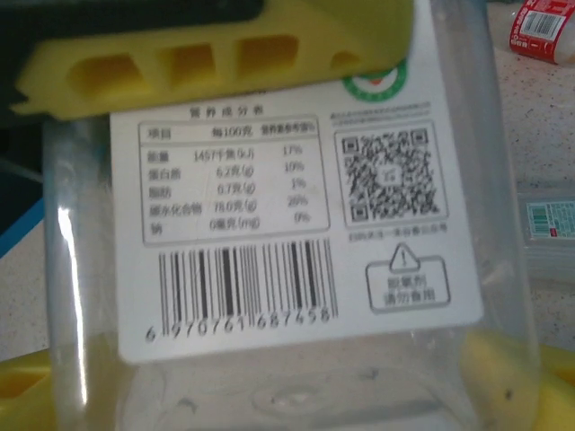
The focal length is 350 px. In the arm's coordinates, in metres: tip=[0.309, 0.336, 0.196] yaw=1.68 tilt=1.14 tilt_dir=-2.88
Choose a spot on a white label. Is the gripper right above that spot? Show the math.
White label: at (290, 215)
Where the gripper would land: (294, 349)
Offset right in the picture ≈ 0.014 m
Offset up in the picture ≈ 0.010 m
Picture right, in the arm's axes = (cos(yaw), sin(yaw)) = (cos(1.68), sin(1.68)) = (-0.109, 0.994)
Picture up, in the arm's axes = (-sin(yaw), cos(yaw)) = (-0.994, -0.109)
Move = offset right * picture right + offset up * picture up = 0.014 * (-0.109, 0.994) + 0.010 * (-0.994, -0.109) = (-0.011, 0.013) m
Goal = tip + move = (0.309, 0.336) + (-0.011, 0.013) = (0.298, 0.349) m
Length of the move = sqrt((-0.011)^2 + 0.013^2) = 0.017 m
Lined up (within 0.02 m)? 0.017 < 0.02, so yes
